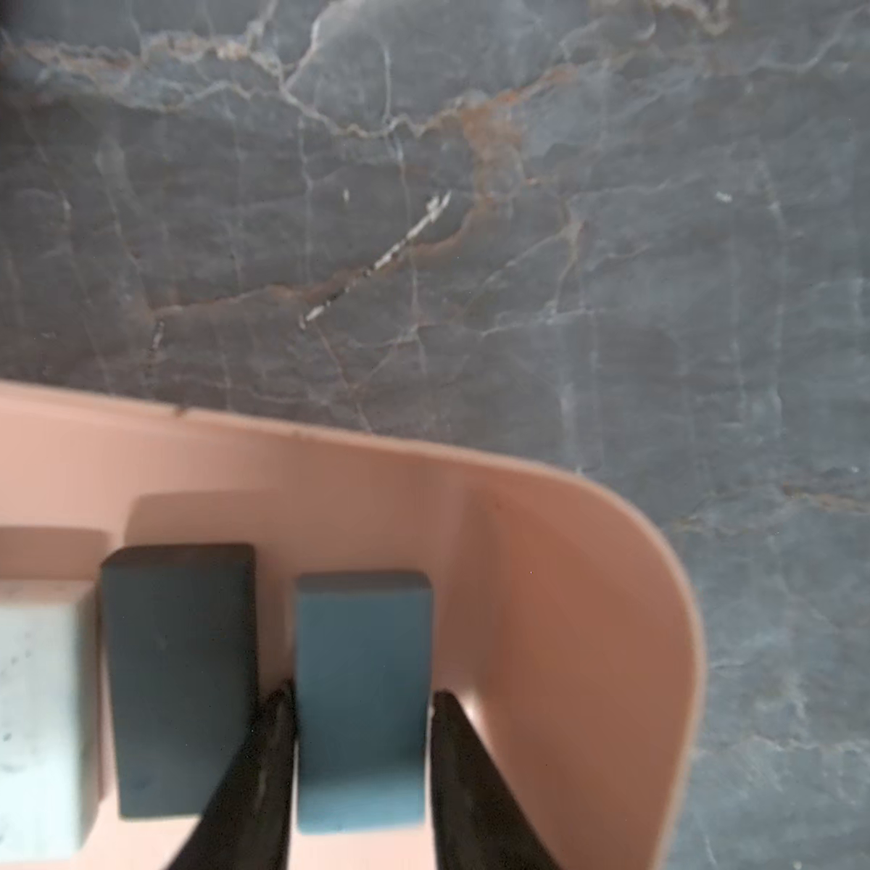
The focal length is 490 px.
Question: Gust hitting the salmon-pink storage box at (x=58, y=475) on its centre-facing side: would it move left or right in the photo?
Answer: left

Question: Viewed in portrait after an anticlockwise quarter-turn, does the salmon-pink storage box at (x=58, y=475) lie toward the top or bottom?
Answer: bottom

